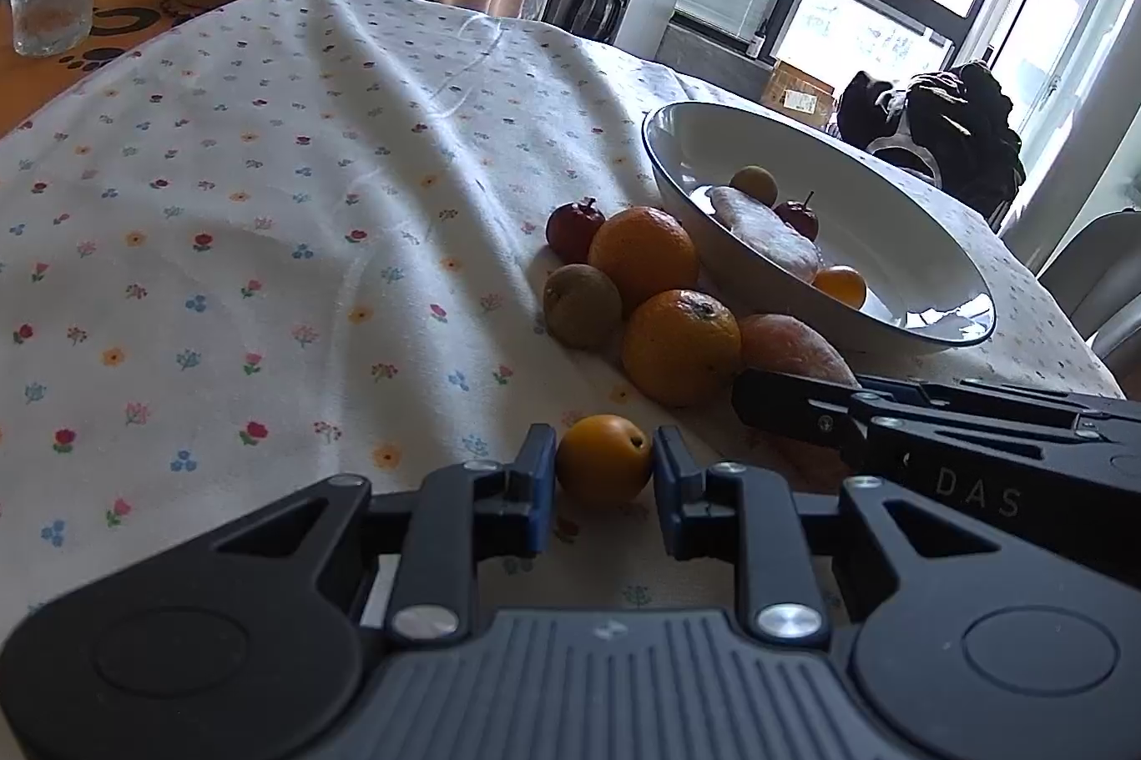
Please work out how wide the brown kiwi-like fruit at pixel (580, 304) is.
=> 1.1 inches
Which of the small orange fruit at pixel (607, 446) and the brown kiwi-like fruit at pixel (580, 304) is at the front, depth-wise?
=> The small orange fruit
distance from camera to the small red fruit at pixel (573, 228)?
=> 9.5 inches
